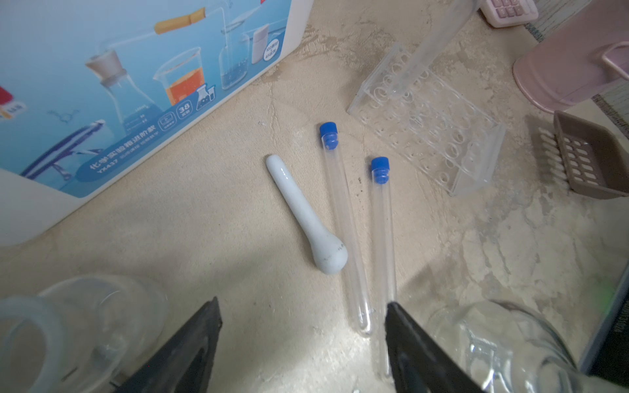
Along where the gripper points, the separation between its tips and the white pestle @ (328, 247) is 6.1 centimeters.
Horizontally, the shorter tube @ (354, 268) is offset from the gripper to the right.
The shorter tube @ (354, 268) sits 17.1 centimeters from the camera.
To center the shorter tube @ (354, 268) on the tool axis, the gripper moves 4.2 centimeters to the right and 4.0 centimeters down.
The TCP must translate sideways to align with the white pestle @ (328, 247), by 2.0 centimeters to the right.
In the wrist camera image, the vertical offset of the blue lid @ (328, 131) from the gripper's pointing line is 4.3 centimeters up.
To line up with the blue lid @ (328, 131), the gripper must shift right.
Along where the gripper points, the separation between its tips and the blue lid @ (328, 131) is 13.4 centimeters.
